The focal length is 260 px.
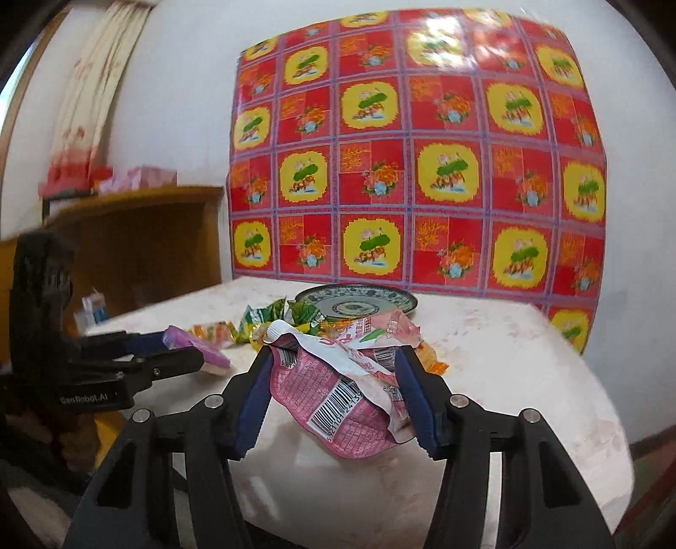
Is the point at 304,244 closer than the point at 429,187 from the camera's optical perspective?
No

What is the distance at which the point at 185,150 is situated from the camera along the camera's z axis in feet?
2.08

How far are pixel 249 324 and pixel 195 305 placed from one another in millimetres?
182

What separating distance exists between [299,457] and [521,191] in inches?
19.91

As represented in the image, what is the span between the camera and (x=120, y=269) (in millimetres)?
623

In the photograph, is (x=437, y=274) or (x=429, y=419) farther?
(x=437, y=274)

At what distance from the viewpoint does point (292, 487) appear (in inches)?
4.16

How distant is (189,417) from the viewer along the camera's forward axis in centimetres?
6.3

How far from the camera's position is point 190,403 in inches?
6.47

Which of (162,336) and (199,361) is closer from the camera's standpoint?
(199,361)

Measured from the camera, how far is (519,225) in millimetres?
382

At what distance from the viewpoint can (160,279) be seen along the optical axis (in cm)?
72.2

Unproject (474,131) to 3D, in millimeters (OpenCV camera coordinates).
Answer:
(250, -279, 370)

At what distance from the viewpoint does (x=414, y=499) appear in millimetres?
95

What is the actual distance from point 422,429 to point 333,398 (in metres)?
0.04

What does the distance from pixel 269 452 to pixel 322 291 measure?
317 millimetres

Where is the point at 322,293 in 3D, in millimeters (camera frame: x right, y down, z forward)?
(-28, 16, 430)

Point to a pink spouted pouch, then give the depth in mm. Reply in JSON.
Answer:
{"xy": [351, 401], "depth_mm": 103}
